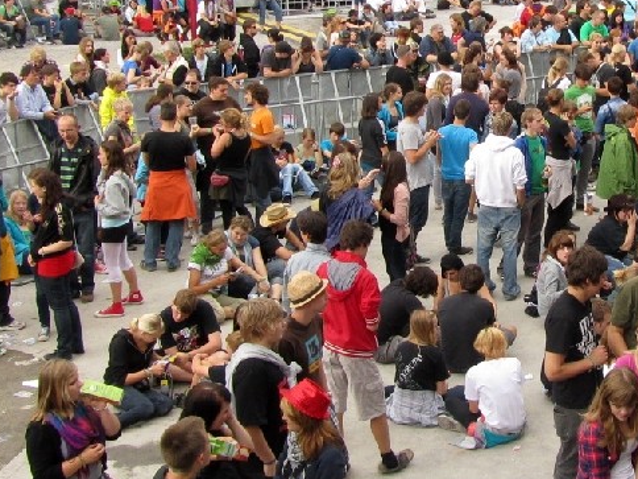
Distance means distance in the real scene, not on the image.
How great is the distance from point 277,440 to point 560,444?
184cm

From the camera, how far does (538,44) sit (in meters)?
16.1

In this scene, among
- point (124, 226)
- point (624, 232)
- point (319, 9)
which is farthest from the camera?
point (319, 9)

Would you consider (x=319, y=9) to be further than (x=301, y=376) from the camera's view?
Yes

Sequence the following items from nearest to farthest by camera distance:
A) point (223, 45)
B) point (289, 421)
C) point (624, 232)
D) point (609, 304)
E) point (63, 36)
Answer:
point (289, 421), point (609, 304), point (624, 232), point (223, 45), point (63, 36)

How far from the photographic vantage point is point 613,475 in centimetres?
512

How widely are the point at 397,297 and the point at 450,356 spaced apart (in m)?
0.59

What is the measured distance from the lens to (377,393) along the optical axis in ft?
23.7

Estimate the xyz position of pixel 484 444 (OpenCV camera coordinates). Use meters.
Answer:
(1.08, 1.33, 7.64)

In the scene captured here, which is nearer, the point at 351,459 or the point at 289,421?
the point at 289,421

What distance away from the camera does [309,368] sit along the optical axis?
6.44m

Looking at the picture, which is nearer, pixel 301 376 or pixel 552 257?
pixel 301 376

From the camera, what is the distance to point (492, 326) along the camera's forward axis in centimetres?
812

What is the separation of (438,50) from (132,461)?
871 centimetres

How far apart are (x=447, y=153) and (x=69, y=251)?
11.1ft

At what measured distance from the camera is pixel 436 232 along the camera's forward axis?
12.3m

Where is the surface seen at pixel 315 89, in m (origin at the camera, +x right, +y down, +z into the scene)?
(-0.04, -1.89, 14.75)

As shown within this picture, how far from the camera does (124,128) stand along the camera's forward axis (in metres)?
11.2

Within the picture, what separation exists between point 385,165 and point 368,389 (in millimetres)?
2669

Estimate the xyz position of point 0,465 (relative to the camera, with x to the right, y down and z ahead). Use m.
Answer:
(-2.03, 1.44, 8.07)

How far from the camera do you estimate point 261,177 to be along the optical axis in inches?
457

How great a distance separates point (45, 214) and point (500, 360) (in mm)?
3649

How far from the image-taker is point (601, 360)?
5913mm
